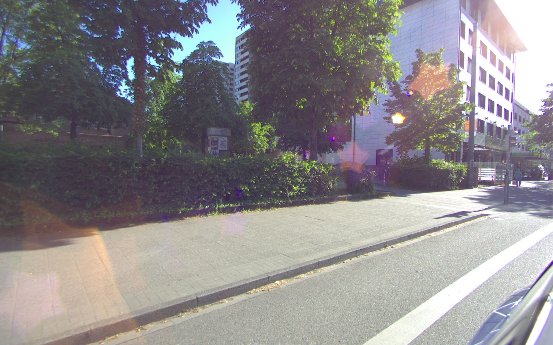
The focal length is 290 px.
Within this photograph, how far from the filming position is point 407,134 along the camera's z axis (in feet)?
66.1

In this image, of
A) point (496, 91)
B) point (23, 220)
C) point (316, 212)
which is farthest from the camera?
point (496, 91)

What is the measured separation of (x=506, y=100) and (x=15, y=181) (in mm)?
53432

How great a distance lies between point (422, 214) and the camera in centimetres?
845

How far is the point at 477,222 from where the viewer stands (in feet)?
26.5

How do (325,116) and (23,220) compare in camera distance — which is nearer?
(23,220)

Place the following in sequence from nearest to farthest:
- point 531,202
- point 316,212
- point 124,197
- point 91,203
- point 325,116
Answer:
point 91,203 → point 124,197 → point 316,212 → point 325,116 → point 531,202

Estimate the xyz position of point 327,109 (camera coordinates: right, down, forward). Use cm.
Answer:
(282, -295, 1466)

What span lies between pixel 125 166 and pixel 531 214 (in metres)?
12.5

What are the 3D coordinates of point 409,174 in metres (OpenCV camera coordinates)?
(8.82, 0.33, 18.47)

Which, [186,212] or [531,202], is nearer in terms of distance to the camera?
[186,212]

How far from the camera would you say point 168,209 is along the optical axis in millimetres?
6861

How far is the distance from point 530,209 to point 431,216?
5606mm

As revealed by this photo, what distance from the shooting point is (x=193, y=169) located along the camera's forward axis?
7.44m

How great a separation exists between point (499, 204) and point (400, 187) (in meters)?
5.62

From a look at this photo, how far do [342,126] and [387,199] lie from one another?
69078 mm

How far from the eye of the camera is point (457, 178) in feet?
67.8

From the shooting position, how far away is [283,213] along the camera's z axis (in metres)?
8.03

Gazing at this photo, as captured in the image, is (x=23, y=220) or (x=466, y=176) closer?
(x=23, y=220)

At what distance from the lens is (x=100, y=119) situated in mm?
16570

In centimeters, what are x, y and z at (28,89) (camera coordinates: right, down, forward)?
(-1328, -417, 1557)

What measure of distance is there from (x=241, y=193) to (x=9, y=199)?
5103mm

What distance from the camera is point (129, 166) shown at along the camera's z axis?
259 inches
